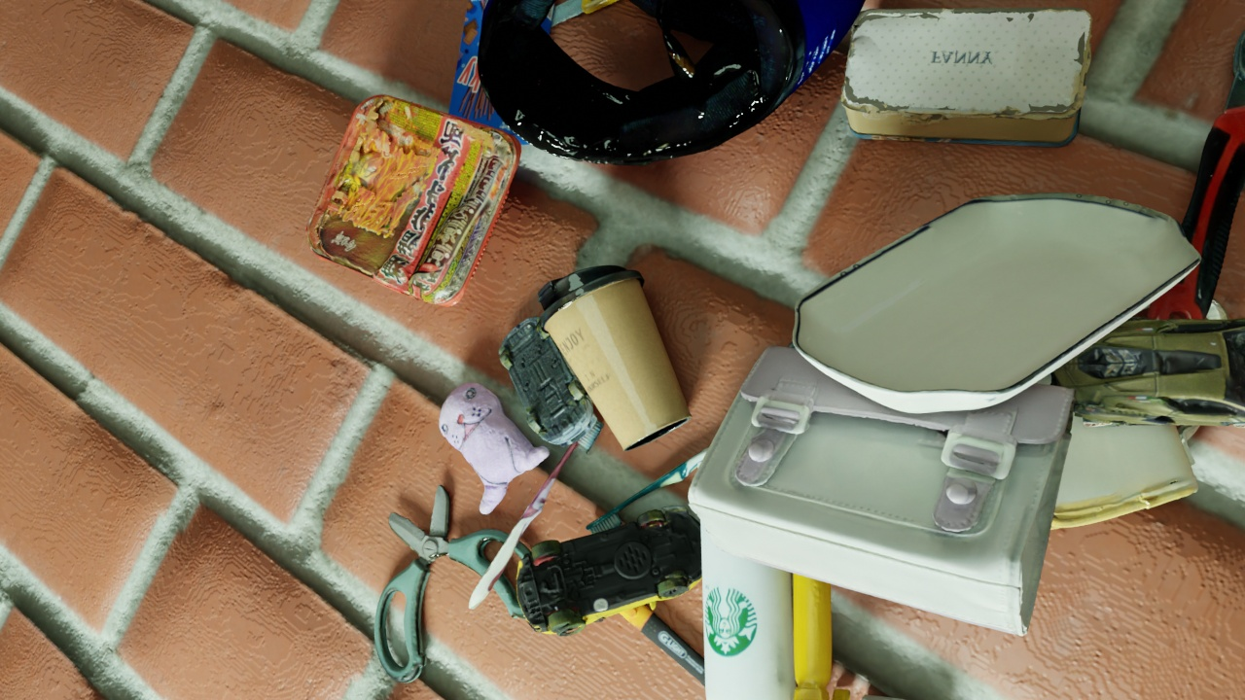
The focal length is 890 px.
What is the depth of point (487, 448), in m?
0.750
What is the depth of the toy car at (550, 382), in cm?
75.8
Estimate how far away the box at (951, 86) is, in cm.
66.7
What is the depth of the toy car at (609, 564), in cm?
69.4
